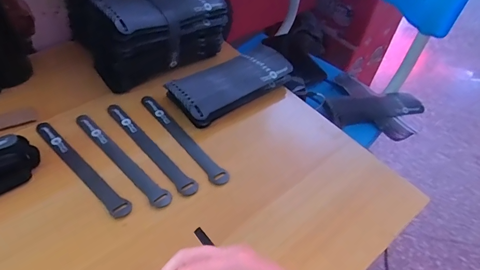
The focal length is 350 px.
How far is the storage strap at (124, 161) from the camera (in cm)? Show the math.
Edge pixels: (76, 118), (167, 205)
Real size ≈ 17.1 cm
Apparent size = √((167 - 76)² + (205 - 118)²) = 126 px
Distance from the camera = focal length · real size / apparent size = 350 · 17.1 / 126 = 47.5 cm
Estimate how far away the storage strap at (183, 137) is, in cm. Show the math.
Edge pixels: (141, 99), (225, 183)
Real size ≈ 17.4 cm
Apparent size = √((225 - 141)² + (183 - 99)²) = 119 px
Distance from the camera = focal length · real size / apparent size = 350 · 17.4 / 119 = 51.2 cm
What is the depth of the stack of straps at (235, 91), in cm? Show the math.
Edge pixels: (178, 107), (288, 61)
Real size ≈ 19.6 cm
Apparent size = √((288 - 178)² + (107 - 61)²) = 119 px
Distance from the camera = focal length · real size / apparent size = 350 · 19.6 / 119 = 57.6 cm
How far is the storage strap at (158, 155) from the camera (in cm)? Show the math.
Edge pixels: (108, 107), (194, 193)
Real size ≈ 17.2 cm
Apparent size = √((194 - 108)² + (193 - 107)²) = 122 px
Distance from the camera = focal length · real size / apparent size = 350 · 17.2 / 122 = 49.3 cm
